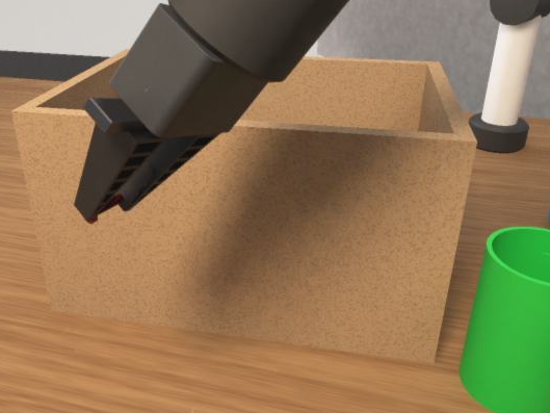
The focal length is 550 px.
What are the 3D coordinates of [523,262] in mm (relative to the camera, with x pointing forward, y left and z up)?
(382, -167, -38)

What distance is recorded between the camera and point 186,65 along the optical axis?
20.5 cm

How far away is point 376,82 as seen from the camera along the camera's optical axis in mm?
505

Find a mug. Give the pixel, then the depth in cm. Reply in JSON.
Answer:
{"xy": [531, 321], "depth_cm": 32.9}

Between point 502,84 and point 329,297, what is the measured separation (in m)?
0.48

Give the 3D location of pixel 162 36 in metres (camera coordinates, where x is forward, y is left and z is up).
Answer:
(0.208, 0.043, 0.065)

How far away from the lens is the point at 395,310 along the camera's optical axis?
389mm

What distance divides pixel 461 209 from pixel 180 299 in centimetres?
21.0

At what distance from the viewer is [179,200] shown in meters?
0.38

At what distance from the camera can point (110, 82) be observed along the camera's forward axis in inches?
8.76

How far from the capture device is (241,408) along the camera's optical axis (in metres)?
0.36

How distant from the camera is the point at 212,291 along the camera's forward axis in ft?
1.33

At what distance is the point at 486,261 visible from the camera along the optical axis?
0.35 m

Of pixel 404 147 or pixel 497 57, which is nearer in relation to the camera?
pixel 404 147

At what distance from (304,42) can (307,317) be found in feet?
0.79

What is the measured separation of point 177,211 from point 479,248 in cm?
31.5
